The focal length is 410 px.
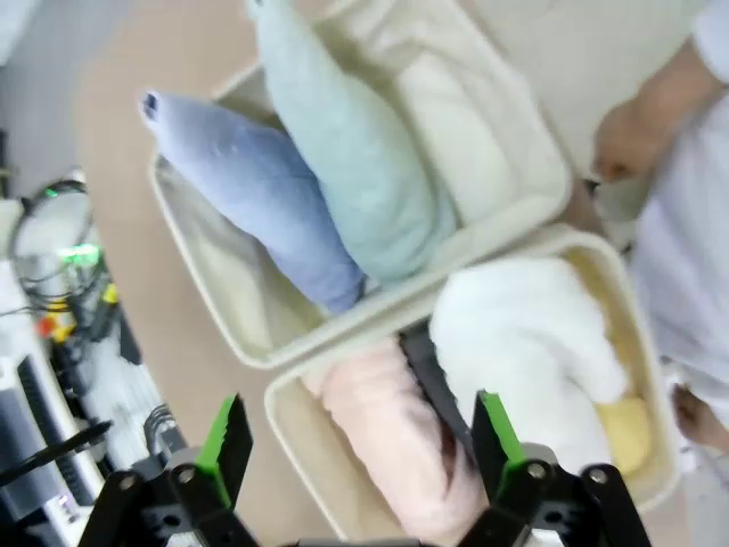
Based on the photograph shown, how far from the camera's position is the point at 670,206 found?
0.319 metres

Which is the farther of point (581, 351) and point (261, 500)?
point (261, 500)

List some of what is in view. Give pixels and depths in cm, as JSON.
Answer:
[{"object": "pink roll", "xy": [387, 439], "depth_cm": 33.6}, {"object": "white roll", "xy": [518, 336], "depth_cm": 23.3}, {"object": "yellow roll", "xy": [628, 433], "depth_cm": 26.8}]

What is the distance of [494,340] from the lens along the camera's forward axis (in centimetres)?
23.7

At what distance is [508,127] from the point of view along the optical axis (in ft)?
1.069

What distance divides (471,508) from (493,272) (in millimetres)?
256

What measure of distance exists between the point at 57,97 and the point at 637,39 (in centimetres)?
287.9

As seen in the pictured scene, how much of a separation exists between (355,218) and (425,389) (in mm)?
152

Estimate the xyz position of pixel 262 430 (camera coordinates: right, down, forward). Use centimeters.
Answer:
(-12.9, 18.7, 48.9)

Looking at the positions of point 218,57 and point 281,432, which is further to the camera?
point 218,57

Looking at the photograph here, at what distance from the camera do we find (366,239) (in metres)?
0.334

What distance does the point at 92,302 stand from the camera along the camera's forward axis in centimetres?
73.9

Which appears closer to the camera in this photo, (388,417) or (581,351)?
(581,351)

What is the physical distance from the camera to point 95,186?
0.546m

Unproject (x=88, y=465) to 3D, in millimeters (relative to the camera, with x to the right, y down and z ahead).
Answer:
(-703, 466, 812)

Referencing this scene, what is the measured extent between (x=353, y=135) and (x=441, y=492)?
29.8 centimetres

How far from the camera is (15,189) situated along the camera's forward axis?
2066 mm

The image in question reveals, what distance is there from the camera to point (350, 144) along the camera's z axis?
27.7 centimetres
